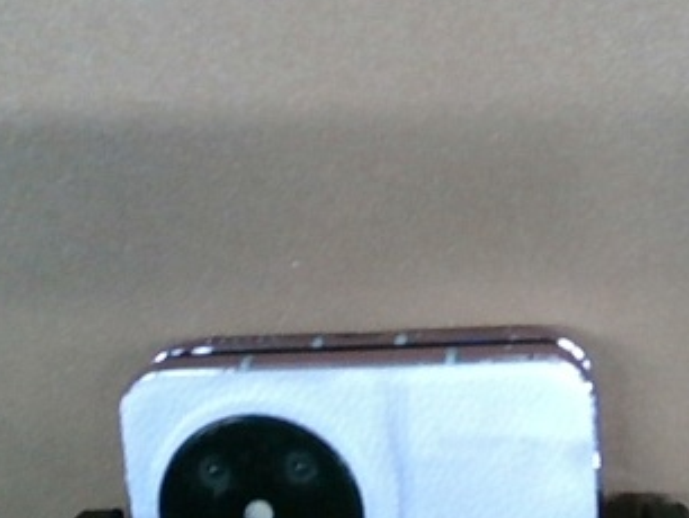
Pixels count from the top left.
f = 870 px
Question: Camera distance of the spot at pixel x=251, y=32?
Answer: 141 mm.

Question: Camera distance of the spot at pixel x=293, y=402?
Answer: 132 mm.

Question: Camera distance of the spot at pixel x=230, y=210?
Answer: 147 mm.

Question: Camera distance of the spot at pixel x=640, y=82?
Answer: 130 mm.

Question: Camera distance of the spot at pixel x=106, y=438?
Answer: 159 mm.

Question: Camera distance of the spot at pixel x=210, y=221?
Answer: 148 mm.

